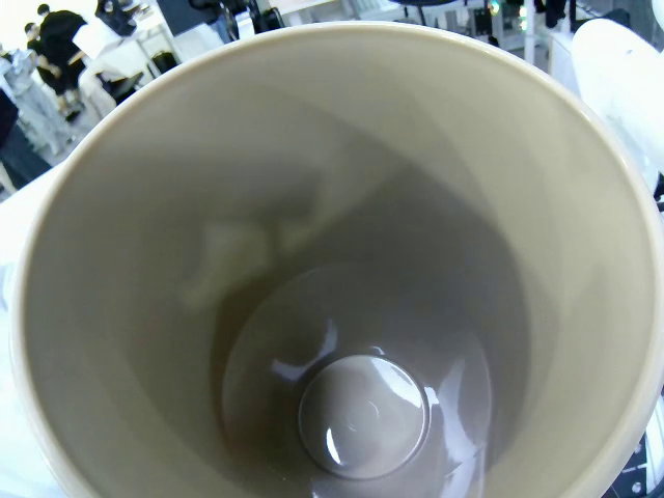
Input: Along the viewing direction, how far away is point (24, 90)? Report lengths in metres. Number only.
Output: 3.101
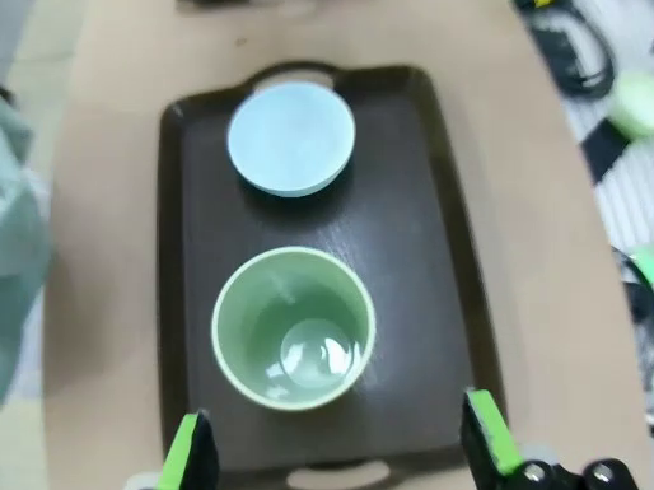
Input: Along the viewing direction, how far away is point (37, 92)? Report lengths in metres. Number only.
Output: 1.644
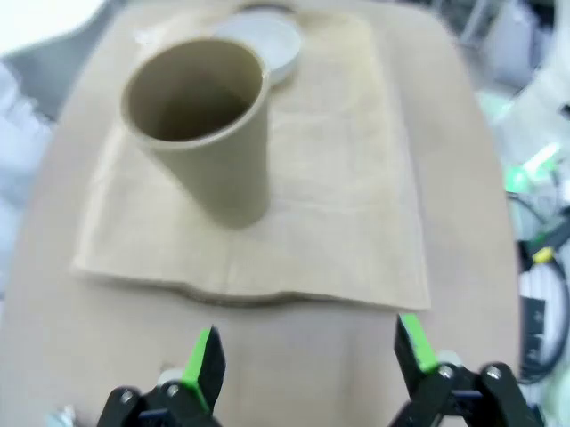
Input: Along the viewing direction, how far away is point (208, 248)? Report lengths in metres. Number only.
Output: 0.298
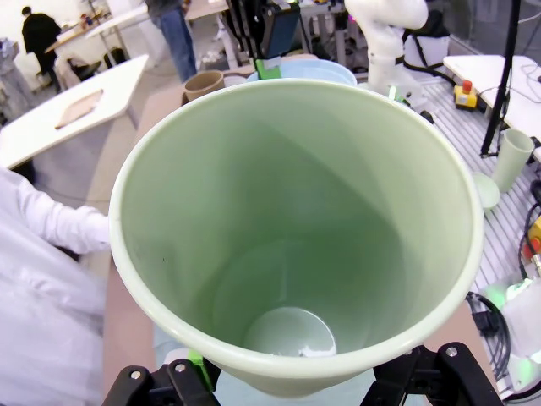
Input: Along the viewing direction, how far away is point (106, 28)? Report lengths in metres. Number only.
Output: 2.596
